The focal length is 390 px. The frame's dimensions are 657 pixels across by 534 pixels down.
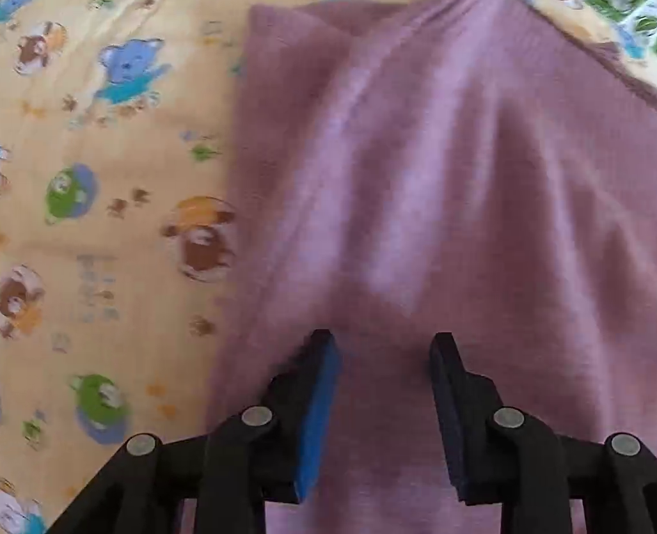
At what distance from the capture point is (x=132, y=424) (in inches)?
4.84

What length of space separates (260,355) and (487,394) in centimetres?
6.4

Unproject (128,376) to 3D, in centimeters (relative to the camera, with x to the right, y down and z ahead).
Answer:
(-7.4, 4.0, 12.7)

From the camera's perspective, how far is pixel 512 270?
13.1 centimetres

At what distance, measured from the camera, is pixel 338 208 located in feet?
0.42

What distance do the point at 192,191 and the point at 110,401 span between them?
0.09 metres

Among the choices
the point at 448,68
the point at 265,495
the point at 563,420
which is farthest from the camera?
the point at 448,68

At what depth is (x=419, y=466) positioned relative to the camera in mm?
111

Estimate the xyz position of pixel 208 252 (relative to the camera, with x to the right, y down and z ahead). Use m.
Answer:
(-0.044, -0.005, 0.138)

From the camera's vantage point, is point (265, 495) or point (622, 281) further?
point (622, 281)

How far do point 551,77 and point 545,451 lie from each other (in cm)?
19.1

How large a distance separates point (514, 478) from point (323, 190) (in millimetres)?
100

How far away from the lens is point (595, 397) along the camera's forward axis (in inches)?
4.40

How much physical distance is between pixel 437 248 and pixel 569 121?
110 mm

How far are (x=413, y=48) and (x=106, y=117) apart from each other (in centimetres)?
13.4

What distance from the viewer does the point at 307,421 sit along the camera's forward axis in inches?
3.22

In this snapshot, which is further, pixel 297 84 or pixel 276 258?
pixel 297 84

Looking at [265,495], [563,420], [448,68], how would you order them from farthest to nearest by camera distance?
[448,68] → [563,420] → [265,495]

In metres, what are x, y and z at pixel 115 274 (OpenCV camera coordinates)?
(-0.081, 0.004, 0.134)

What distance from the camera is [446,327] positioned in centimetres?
12.5

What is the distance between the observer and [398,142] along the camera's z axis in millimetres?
135

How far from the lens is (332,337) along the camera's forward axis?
0.380 ft

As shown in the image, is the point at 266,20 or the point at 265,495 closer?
the point at 265,495
